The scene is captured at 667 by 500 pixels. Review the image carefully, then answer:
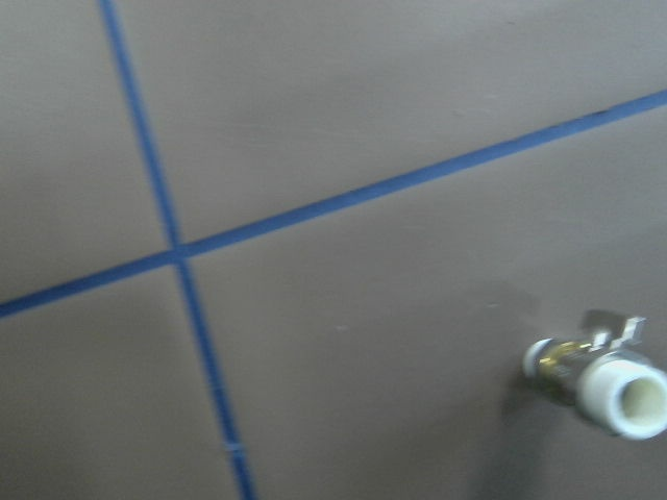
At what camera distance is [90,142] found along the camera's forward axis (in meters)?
0.332

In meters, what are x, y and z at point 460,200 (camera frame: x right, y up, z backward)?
(0.085, 0.035, -0.328)

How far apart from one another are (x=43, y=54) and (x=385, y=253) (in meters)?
0.274

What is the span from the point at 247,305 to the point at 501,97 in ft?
0.733

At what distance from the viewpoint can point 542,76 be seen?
0.331 metres

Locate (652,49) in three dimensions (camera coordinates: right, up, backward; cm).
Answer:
(21.9, 14.0, -33.0)

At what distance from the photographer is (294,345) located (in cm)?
32.5

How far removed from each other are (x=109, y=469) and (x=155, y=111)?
24.3 centimetres

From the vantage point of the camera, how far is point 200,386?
1.065 feet

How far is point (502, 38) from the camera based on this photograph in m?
0.332

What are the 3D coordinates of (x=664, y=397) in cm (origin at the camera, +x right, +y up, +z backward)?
(15.6, -6.8, -22.8)

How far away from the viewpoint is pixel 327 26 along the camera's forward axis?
334 mm

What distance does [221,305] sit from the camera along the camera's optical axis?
1.073 feet

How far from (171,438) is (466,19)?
13.68 inches

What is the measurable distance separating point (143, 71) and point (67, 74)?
0.053 meters

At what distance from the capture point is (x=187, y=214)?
0.330m

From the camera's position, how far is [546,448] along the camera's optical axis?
32.1cm

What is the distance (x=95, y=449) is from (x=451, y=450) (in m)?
0.238
